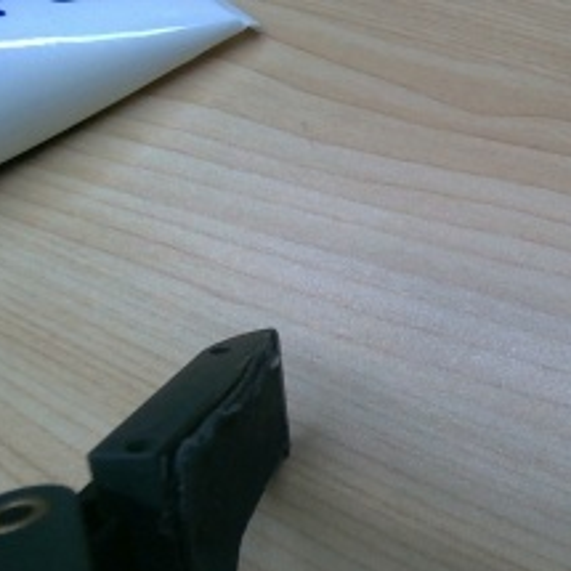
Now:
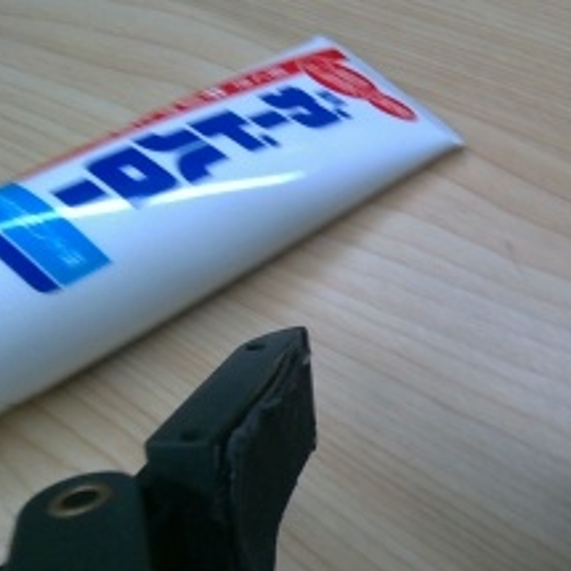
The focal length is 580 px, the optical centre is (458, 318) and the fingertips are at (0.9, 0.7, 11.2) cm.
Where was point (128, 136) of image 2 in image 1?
out of view
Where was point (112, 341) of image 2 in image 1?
out of view
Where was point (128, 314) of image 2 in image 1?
out of view
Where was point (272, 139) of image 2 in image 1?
out of view
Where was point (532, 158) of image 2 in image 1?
[337, 37]
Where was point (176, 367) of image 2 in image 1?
out of view
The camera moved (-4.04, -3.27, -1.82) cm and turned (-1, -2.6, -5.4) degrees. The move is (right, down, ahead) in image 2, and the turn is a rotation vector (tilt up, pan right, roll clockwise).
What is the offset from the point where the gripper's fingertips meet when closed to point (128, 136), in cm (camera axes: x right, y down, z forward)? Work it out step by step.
Match in image 1: out of view, so can't triangulate
Depth ≈ 13.6 cm
Right of the camera = (x − centre x) × depth / focal length = (128 − 458) × 13.6 / 580 = -7.7 cm
Down from the camera = (y − centre y) × depth / focal length = (136 − 318) × 13.6 / 580 = -4.3 cm
From the fingertips = (right, down, depth) − fingertips = (-7.7, -4.3, 13.6) − (0.9, 0.7, 11.2) = (-8.6, -5.0, 2.4) cm
Is that point where the fingertips would close? no
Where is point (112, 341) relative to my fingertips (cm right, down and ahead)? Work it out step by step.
Match in image 1: out of view, so can't triangulate
Depth ≈ 13.2 cm
Right of the camera = (x − centre x) × depth / focal length = (112 − 458) × 13.2 / 580 = -7.9 cm
Down from the camera = (y − centre y) × depth / focal length = (341 − 318) × 13.2 / 580 = 0.5 cm
From the fingertips = (right, down, depth) − fingertips = (-7.9, 0.5, 13.2) − (0.9, 0.7, 11.2) = (-8.8, -0.2, 2.0) cm
Is that point where the fingertips would close? no
